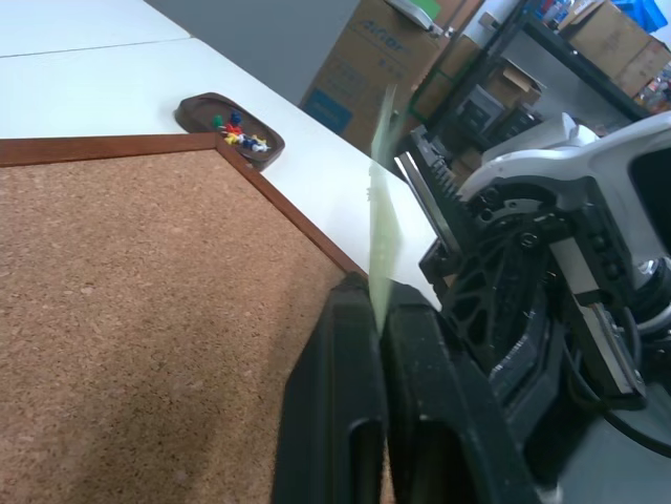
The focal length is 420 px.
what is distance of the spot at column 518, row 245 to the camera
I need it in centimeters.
It's about 12.1 centimeters away.
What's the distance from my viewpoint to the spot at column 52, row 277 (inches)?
Close to 6.6 inches.
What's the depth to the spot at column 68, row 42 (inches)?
13.2 inches.
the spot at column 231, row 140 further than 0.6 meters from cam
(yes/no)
no
